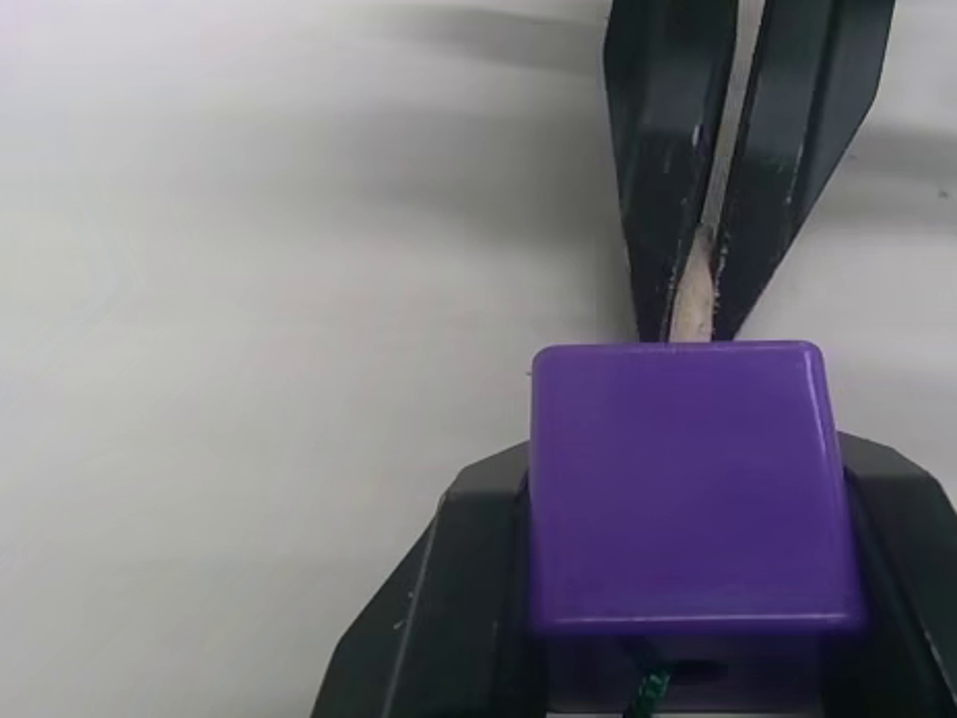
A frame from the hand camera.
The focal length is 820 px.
**Question:** Not the length, the width: how wide is the purple notched block at <694, 537>? Tell me briefly.
**Answer:** 0.027 m wide.

